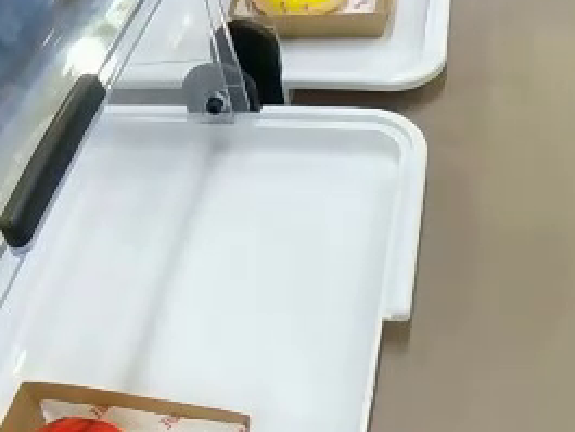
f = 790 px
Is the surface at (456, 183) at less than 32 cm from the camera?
No.

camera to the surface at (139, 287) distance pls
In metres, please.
Approx. 0.496 m.

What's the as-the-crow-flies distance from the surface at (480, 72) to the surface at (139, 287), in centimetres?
Approx. 35.1 cm.

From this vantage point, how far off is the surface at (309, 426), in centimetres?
Approx. 42.6 cm.

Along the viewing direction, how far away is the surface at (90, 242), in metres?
Approx. 0.525 m.

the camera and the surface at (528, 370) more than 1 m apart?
No.

